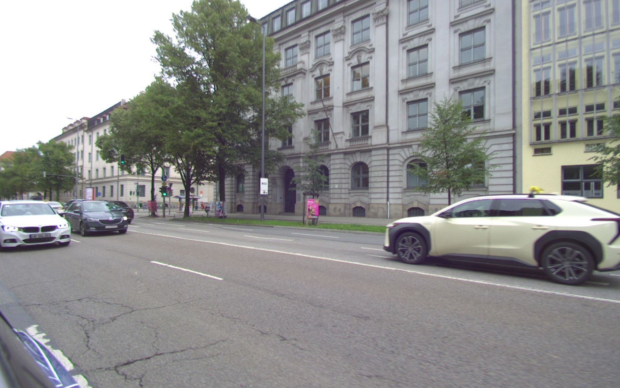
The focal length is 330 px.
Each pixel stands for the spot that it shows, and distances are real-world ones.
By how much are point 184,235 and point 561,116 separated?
2289cm

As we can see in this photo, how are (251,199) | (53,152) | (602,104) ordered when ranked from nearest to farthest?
(602,104) < (251,199) < (53,152)

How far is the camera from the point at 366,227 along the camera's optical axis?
22186mm

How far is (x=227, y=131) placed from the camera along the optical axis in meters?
24.4

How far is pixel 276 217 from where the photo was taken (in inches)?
1383

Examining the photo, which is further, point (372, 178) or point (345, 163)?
point (345, 163)

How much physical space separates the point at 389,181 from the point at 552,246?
2163cm

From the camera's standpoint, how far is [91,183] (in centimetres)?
7693

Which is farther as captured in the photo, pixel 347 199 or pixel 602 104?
pixel 347 199

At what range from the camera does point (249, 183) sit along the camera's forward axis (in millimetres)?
38501

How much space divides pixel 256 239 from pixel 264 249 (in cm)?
437

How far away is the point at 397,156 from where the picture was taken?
26.9 m

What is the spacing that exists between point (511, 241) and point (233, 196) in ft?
122

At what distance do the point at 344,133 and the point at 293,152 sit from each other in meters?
6.12

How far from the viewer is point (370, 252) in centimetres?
1043

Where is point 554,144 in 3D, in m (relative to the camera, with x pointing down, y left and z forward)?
(-2.90, -14.87, 20.22)

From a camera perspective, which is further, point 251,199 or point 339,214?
point 251,199

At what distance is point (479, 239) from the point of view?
664 cm

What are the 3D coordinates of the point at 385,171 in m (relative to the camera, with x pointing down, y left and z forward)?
(-1.77, -6.21, 27.20)

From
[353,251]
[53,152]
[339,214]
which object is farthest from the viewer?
[53,152]

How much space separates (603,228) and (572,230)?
0.40 m

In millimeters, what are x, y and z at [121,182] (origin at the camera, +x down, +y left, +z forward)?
(-2228, 37487, 64911)

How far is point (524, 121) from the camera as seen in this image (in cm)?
2128
